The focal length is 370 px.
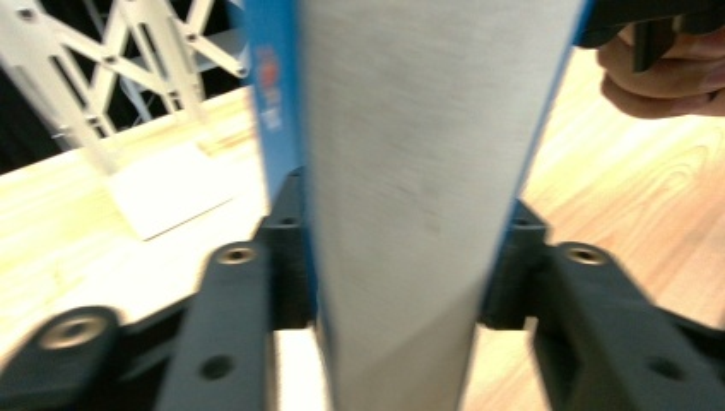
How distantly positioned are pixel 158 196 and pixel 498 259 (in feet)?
1.103

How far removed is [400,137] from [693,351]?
0.052 metres

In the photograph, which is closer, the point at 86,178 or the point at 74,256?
the point at 74,256

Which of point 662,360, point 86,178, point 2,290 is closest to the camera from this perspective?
point 662,360

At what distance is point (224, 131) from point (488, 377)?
0.370m

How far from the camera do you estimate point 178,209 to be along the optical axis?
0.318 m

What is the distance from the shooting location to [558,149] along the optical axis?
0.330 m

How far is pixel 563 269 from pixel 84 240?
352 mm

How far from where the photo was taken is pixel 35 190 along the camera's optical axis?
368mm

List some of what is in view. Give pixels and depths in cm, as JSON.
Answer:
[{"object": "thick blue-covered book", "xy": [411, 172], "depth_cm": 6.1}]

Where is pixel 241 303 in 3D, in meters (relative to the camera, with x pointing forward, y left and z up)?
(0.063, 0.021, -0.017)

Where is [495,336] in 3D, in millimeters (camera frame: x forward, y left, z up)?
(201, -72, -71)

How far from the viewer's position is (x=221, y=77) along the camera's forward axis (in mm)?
2116

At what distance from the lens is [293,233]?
7.9 centimetres

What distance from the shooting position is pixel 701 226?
24.4cm

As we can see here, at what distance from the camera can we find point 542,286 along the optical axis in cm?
7.7

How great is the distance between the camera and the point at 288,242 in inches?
3.13

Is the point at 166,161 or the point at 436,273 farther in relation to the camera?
the point at 166,161
